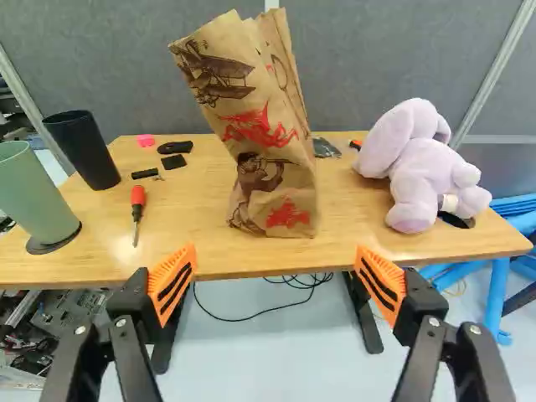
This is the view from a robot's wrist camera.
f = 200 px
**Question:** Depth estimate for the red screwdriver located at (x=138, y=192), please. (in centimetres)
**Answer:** Approximately 45.0 cm.

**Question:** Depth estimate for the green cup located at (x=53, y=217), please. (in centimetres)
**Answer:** Approximately 34.6 cm.

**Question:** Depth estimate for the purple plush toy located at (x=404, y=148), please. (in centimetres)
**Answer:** Approximately 42.9 cm.

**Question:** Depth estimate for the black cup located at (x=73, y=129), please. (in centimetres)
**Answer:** Approximately 39.8 cm.

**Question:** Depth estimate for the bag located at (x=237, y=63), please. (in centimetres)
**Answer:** Approximately 19.2 cm.

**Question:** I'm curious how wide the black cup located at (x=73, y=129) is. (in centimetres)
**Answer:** Approximately 8.1 cm.

